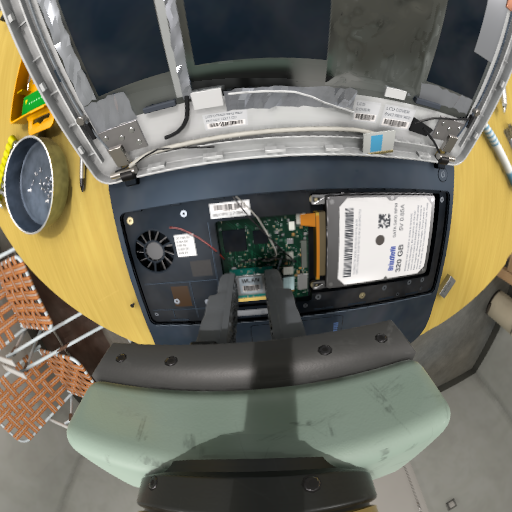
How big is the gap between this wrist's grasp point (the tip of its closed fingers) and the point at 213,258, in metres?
0.032

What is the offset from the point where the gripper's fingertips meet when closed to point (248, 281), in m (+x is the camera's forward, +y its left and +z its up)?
(-0.003, 0.002, 0.002)

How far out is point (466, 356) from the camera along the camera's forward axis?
4.559ft

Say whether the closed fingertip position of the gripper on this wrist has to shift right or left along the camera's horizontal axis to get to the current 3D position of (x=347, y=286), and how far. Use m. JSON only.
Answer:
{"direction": "right", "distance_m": 0.076}

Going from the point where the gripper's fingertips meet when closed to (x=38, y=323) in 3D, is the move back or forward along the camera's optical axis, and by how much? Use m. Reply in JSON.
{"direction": "forward", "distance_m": 0.558}

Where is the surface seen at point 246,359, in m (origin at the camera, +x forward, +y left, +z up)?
(0.066, 0.003, -0.032)

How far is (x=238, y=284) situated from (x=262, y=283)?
0.056 ft

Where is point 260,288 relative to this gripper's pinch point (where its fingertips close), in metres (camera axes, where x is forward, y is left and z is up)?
(0.000, -0.007, -0.004)

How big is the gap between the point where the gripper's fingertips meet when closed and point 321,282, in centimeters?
5.4

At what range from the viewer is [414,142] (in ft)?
0.366

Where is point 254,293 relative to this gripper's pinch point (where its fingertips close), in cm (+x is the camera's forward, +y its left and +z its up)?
(0.1, -0.2, -0.7)

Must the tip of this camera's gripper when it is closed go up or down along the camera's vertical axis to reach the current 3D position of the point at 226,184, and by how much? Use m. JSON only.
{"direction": "up", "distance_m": 0.063}

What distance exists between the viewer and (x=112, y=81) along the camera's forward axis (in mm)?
70

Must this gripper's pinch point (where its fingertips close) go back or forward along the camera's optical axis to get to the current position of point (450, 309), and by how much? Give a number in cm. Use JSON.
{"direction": "forward", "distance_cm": 4.1}

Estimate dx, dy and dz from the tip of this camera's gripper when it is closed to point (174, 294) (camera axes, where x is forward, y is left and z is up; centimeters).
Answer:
(0.2, 5.9, -1.0)

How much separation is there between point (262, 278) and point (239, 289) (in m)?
0.019

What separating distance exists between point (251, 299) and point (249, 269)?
2.5cm

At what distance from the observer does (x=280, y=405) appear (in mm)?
48

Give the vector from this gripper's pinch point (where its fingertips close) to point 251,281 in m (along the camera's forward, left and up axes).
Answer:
(-0.002, 0.000, 0.002)

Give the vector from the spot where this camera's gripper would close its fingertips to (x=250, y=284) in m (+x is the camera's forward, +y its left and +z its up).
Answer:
(-0.002, 0.000, 0.000)
